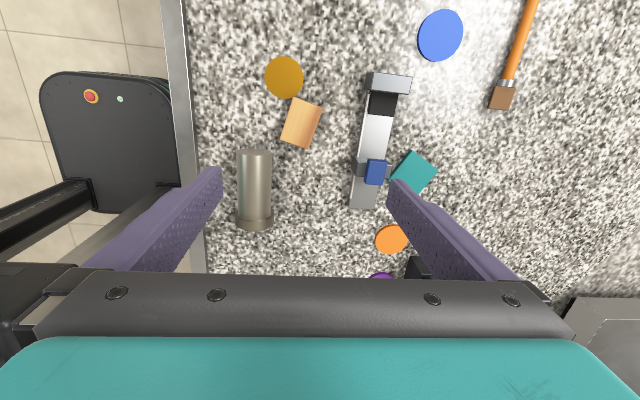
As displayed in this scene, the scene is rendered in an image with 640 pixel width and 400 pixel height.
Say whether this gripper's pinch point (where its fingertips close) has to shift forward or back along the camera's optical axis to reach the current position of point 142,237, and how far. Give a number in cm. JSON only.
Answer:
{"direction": "back", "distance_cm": 10.2}

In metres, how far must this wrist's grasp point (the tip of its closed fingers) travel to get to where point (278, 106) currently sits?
0.269

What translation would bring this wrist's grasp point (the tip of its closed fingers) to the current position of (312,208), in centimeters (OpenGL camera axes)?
(-0.5, -2.6, -30.1)

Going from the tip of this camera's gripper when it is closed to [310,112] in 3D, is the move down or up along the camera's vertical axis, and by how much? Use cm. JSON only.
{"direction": "up", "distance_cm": 12.7}

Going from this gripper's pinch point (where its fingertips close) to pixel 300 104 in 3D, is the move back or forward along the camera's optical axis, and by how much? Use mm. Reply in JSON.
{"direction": "forward", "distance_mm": 204}

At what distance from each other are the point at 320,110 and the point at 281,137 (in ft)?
0.248

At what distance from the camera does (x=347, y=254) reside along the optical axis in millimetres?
558

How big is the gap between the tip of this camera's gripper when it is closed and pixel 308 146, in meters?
0.245

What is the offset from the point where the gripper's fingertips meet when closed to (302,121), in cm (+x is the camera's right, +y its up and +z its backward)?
(-1.8, 11.5, -21.5)

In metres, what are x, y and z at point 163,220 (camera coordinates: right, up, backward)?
(-0.070, -0.009, -0.119)

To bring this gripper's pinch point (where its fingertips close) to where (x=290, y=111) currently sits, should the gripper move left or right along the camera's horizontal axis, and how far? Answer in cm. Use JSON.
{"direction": "left", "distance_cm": 3.6}

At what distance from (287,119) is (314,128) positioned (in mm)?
45

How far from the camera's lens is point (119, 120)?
1.001 meters

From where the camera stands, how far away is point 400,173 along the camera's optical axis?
1.576 feet

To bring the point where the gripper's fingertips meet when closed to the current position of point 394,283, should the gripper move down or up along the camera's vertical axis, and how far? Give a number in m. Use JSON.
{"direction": "down", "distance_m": 0.035}

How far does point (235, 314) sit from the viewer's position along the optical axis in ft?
0.209

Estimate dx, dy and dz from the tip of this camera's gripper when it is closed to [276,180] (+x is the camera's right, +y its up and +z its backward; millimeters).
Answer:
(-69, 25, -273)

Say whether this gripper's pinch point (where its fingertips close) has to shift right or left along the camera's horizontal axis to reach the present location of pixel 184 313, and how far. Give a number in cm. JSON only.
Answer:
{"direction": "left", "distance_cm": 2.2}

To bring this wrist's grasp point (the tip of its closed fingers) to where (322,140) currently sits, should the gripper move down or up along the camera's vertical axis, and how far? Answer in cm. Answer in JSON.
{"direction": "up", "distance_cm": 9.2}

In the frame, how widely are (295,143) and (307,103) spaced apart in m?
0.065
